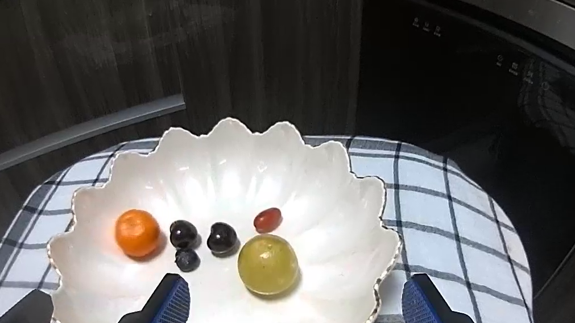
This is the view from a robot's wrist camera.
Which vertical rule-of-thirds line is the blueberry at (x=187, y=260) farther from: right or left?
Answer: right
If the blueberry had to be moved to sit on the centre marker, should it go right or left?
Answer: right
